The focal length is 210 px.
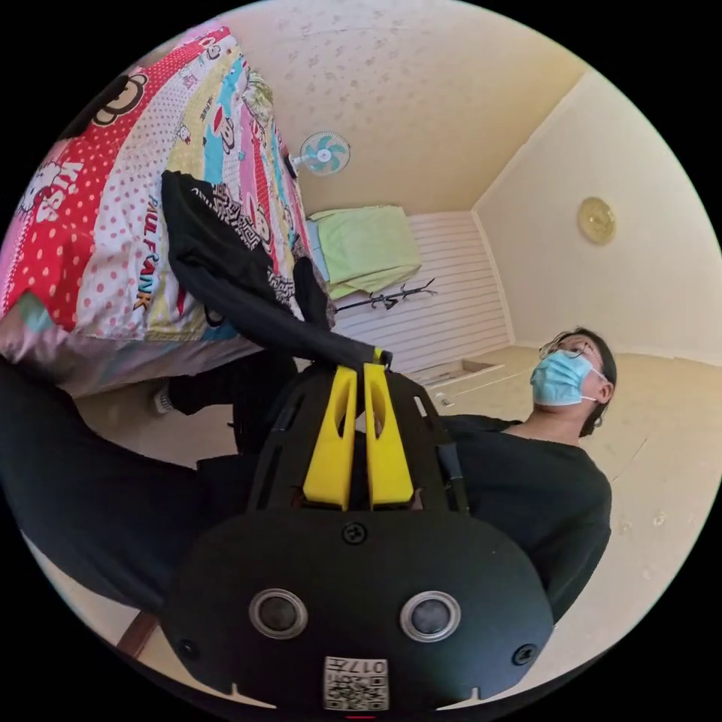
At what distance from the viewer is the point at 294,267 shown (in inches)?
33.42

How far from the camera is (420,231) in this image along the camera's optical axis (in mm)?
2535

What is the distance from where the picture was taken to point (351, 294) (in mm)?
2531

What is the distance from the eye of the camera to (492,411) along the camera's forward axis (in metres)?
1.098

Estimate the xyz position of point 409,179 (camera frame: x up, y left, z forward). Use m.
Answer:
(2.051, -0.488, 1.728)

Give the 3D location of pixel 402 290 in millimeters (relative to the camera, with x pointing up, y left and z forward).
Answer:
(986, -482, 2560)

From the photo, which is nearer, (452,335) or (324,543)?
(324,543)

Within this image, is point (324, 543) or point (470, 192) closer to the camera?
point (324, 543)

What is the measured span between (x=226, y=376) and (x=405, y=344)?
245.5 cm

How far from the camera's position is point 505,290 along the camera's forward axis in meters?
2.605

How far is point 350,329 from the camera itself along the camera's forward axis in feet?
8.864

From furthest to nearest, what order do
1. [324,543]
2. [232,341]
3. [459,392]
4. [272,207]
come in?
[459,392] → [272,207] → [232,341] → [324,543]

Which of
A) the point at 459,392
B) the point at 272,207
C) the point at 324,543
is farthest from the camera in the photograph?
the point at 459,392

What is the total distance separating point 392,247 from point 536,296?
72.71 inches

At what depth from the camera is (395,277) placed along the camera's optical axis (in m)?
2.405

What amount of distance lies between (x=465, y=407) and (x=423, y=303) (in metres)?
1.783

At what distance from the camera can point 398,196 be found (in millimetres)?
2040

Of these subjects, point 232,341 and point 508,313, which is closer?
point 232,341

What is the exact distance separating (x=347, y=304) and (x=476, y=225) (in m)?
2.379

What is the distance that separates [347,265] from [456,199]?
6.019ft

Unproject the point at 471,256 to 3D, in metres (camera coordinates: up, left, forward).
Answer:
(1.643, -1.567, 2.621)

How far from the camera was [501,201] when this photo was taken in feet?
5.930

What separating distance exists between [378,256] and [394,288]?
1.567 ft
